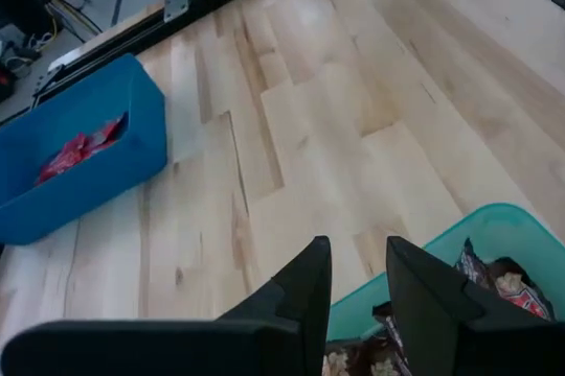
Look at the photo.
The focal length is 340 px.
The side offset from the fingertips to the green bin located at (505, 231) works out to 0.092m to the right.
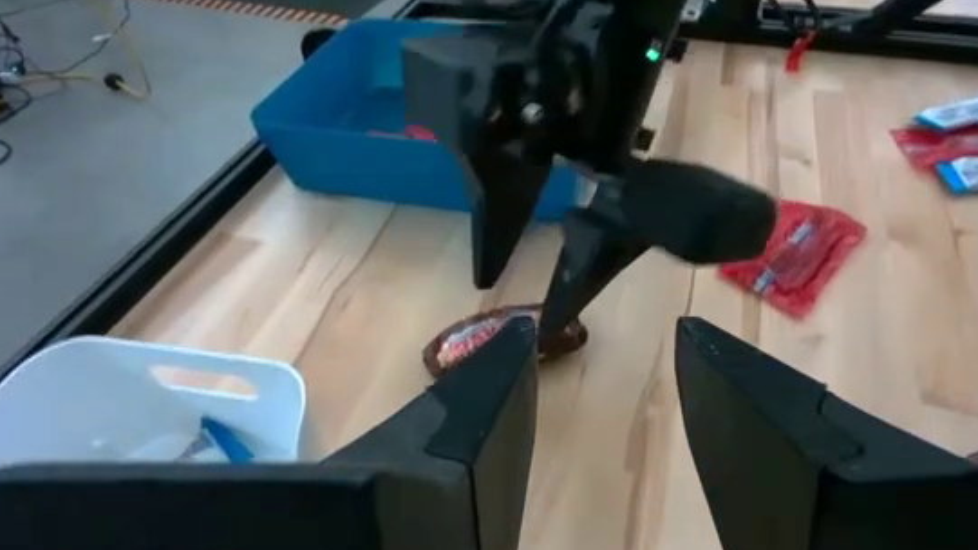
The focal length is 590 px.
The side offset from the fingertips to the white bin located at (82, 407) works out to 0.240m to the left.
